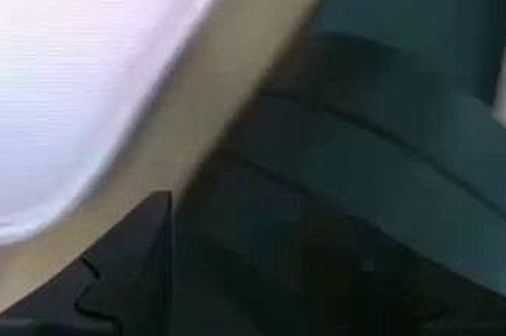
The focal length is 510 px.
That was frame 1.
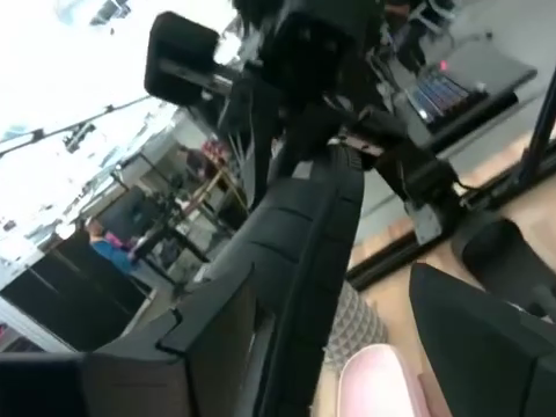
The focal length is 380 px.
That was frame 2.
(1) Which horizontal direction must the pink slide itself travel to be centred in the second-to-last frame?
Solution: right
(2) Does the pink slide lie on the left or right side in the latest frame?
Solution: right
